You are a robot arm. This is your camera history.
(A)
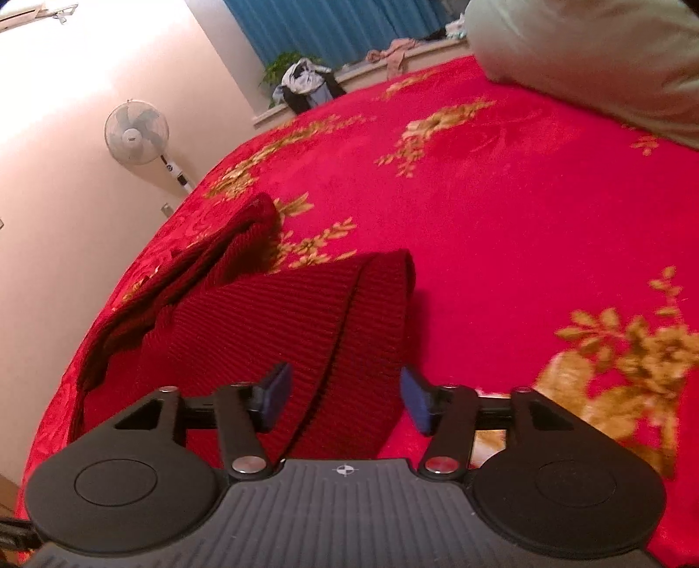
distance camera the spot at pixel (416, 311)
About 10.2 inches

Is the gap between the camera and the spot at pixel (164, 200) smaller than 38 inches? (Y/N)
N

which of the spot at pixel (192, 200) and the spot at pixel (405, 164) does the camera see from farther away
The spot at pixel (192, 200)

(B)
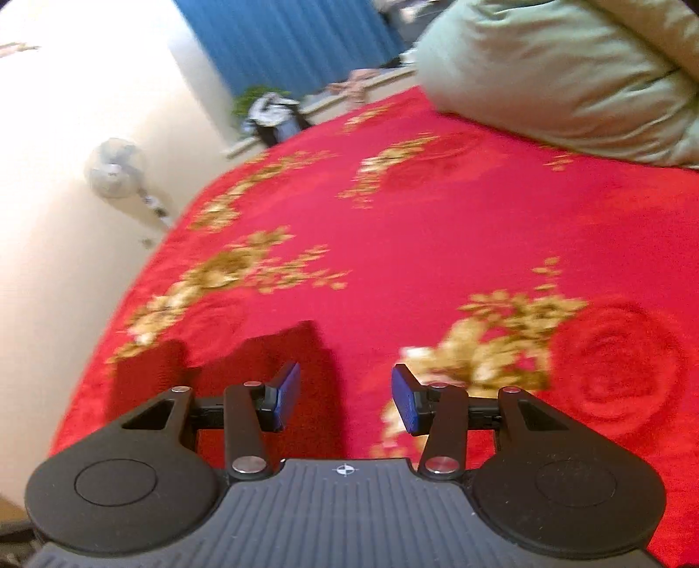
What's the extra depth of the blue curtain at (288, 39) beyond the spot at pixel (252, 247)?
About 48.7 inches

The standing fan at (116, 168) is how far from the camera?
About 60.8 inches

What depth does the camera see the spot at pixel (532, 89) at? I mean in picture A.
About 21.0 inches

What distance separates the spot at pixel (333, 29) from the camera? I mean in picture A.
About 70.7 inches

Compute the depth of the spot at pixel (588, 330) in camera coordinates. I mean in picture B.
About 9.4 inches

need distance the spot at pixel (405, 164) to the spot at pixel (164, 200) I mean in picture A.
About 79.9 inches

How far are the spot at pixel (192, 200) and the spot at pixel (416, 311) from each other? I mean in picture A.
About 39.9 inches

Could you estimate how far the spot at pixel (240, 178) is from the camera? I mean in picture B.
About 49.8 inches

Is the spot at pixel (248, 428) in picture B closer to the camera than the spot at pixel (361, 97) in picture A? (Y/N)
Y

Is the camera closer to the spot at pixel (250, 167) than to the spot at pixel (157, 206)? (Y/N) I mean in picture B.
Y

